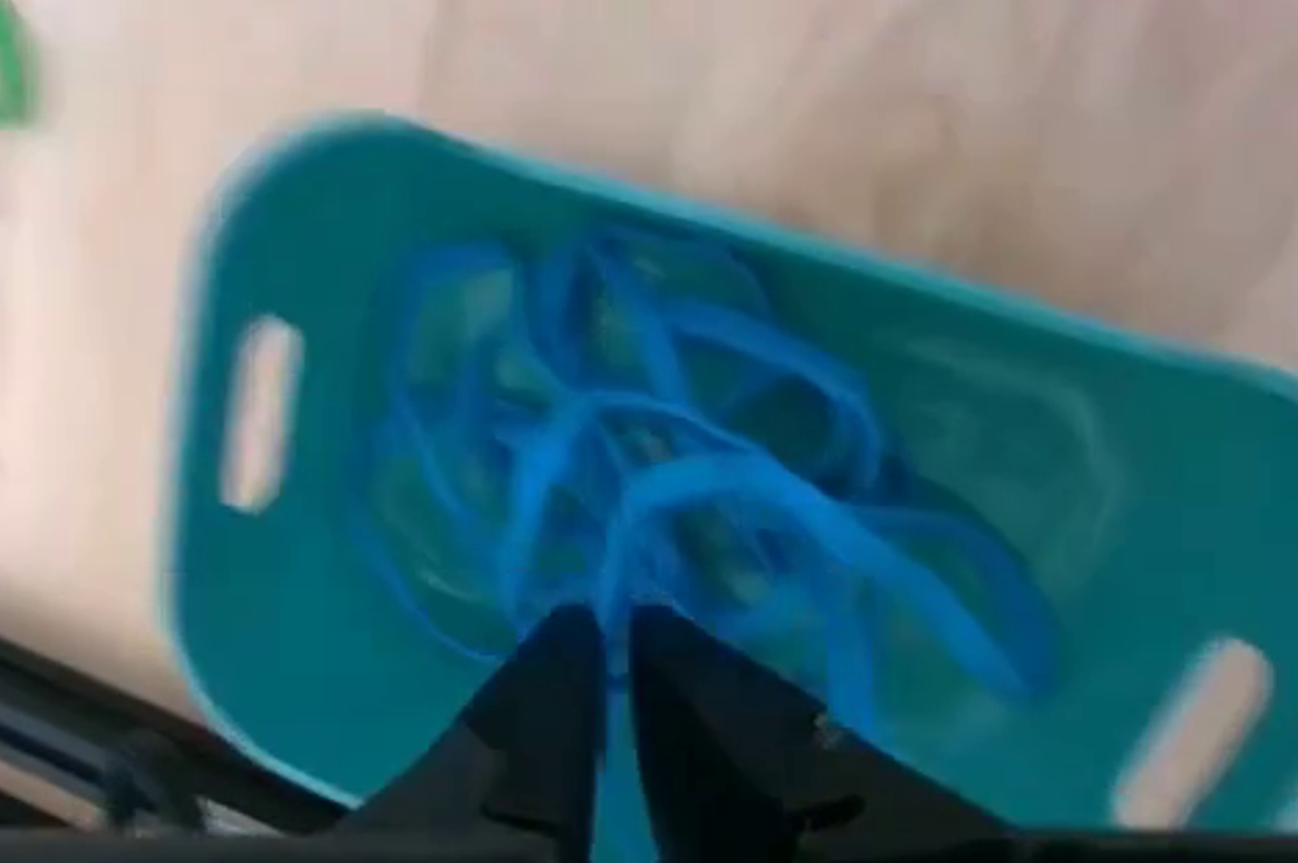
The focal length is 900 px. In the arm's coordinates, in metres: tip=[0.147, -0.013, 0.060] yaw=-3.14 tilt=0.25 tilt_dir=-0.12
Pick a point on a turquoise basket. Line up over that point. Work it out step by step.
Turquoise basket: at (1185, 482)
Spot straight below the gripper: (650, 540)
Gap right in the image ≈ 0.079 m
Gap up in the image ≈ 0.013 m
Image right, in the arm's axes = (cos(yaw), sin(yaw)) = (cos(-3.14), sin(-3.14)) = (-1.000, -0.002)
Image up, in the arm's axes = (-sin(yaw), cos(yaw)) = (0.002, -1.000)
Move = gap right × image right + gap up × image up = 0.079 × (-1.000, -0.002) + 0.013 × (0.002, -1.000) = (-0.079, -0.013) m
New position = tip + move = (0.147, -0.013) + (-0.079, -0.013) = (0.068, -0.026) m
Length of the move = √((-0.079)² + (-0.013)²) = 0.080 m
Lined up to begin with (within 0.02 m)? 0.080 ≥ 0.02, so no
